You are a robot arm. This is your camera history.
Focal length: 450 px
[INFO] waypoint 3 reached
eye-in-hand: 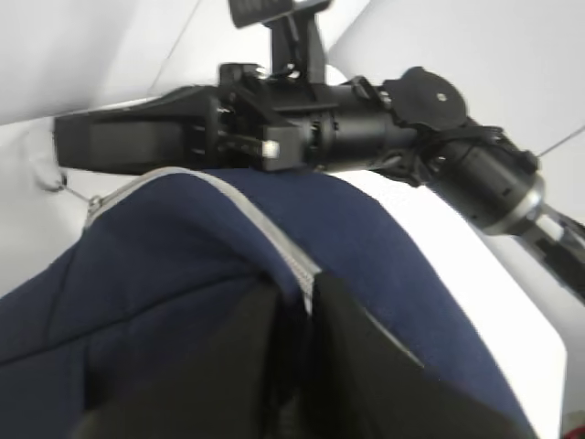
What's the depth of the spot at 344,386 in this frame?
~2.8 inches
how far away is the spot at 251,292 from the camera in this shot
~4.1 inches
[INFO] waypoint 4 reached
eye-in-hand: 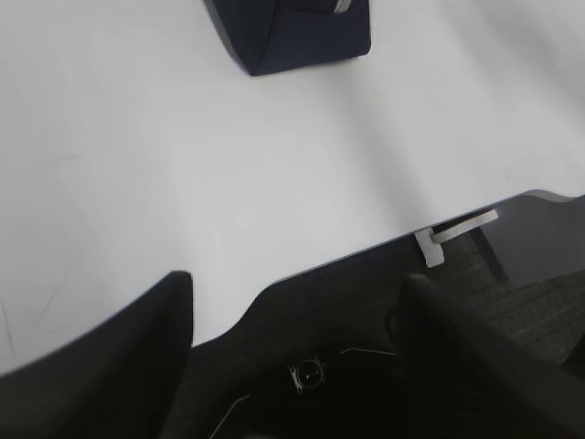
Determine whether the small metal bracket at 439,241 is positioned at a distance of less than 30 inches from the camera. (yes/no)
no
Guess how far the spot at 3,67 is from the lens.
~15.2 inches
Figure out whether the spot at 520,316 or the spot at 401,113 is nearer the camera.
the spot at 401,113
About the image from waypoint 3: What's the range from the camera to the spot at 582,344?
~28.6 inches
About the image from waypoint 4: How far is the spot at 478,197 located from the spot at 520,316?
~35.3 inches
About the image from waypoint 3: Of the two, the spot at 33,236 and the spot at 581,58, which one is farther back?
the spot at 581,58
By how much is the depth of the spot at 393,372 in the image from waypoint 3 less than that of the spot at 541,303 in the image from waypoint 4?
45.4 inches
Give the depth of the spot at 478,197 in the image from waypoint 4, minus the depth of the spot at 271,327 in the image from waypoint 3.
14.5 inches
